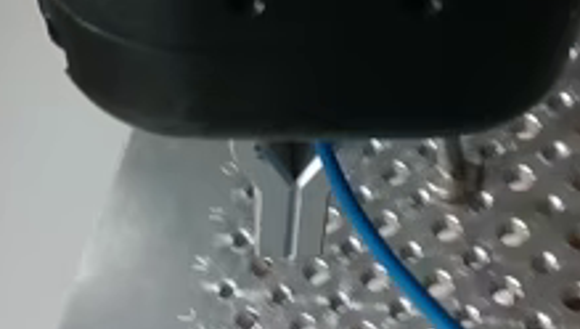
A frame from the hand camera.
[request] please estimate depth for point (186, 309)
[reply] about 27.6 centimeters
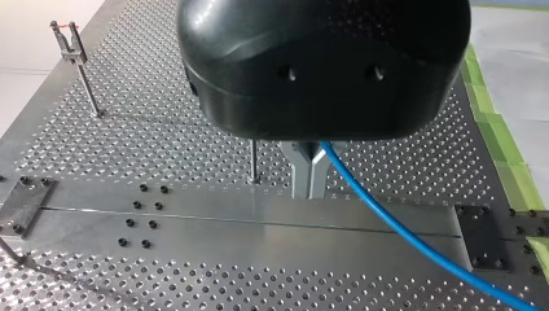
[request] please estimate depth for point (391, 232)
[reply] about 53.4 centimeters
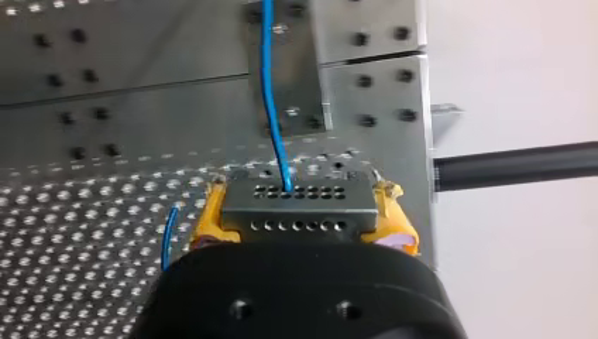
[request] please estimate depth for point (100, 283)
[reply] about 39.6 centimeters
